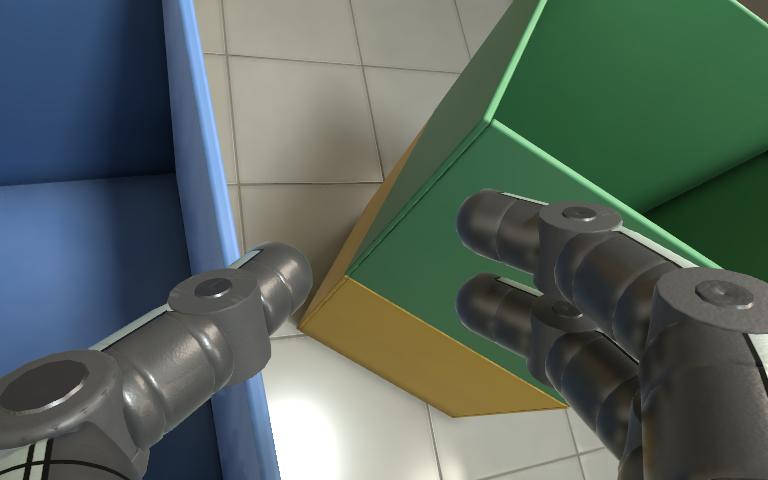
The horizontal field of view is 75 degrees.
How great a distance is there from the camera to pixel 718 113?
1.842ft

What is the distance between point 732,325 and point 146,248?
501 mm

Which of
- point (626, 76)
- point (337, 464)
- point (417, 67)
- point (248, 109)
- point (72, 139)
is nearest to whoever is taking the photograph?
point (72, 139)

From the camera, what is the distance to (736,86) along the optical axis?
52.9 cm

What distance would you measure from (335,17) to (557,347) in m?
1.24

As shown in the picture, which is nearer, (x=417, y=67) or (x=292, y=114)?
(x=292, y=114)

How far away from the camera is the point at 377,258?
21.15 inches

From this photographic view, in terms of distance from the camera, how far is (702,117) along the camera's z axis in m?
0.57

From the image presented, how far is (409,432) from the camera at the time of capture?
0.91 metres

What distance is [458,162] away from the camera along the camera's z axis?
1.172ft

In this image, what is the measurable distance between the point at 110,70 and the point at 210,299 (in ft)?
1.10

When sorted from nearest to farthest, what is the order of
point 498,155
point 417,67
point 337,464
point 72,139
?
1. point 498,155
2. point 72,139
3. point 337,464
4. point 417,67

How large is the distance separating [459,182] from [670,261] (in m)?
0.30

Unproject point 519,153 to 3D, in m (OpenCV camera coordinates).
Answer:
(0.087, -0.056, 0.325)

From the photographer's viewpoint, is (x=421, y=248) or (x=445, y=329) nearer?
(x=421, y=248)

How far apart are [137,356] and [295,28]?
118.7cm

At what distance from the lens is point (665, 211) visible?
686mm

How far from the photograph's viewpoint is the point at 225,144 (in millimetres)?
993

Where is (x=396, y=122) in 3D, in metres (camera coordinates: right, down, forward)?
(0.029, -0.268, 1.150)

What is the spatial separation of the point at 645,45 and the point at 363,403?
69.6cm

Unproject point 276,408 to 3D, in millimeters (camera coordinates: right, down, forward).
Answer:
(-182, 285, 854)

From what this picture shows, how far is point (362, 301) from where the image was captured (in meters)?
0.66

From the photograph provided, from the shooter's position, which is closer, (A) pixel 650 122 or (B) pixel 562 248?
(B) pixel 562 248
